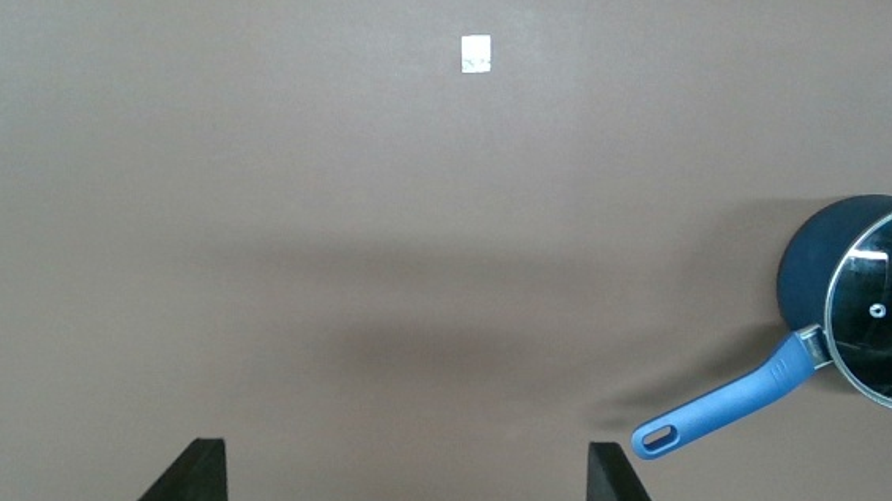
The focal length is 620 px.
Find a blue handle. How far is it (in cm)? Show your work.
Pixel: (788, 365)
Edges: (639, 455), (809, 351)
Size in the image = √((809 - 639)² + (455 - 351)²) = 199 px
True size ≈ 15.8 cm
Depth = focal length × true size / size in the image = 620 × 15.8 / 199 = 49.2 cm
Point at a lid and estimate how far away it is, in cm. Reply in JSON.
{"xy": [888, 294], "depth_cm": 47.5}
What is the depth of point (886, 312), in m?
0.475
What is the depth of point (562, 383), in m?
0.568
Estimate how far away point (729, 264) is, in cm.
55.2
